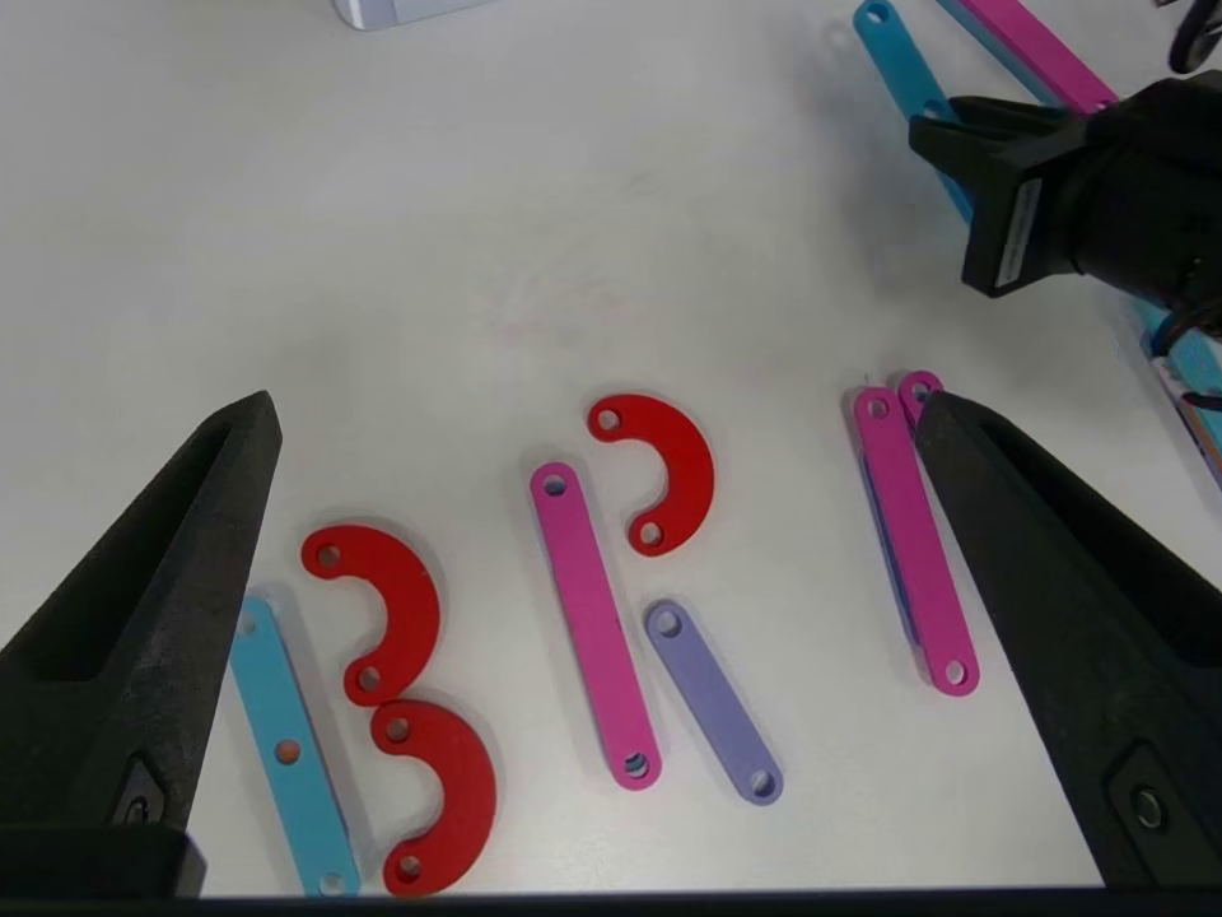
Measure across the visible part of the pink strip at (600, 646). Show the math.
True span: about 13.3 cm
Edges: (547, 464), (642, 789)
Apparent span = sqrt((642 - 547)^2 + (789 - 464)^2) = 339 px
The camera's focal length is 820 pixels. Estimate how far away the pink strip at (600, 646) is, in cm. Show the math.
Distance = focal length * true span / apparent span = 820 * 13.3 / 339 = 32.2 cm
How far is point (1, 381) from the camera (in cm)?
33.5
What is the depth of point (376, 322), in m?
0.350
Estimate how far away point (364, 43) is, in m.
0.377
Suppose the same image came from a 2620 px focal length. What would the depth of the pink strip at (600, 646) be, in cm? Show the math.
Distance = focal length * true span / apparent span = 2620 * 13.3 / 339 = 102.8 cm
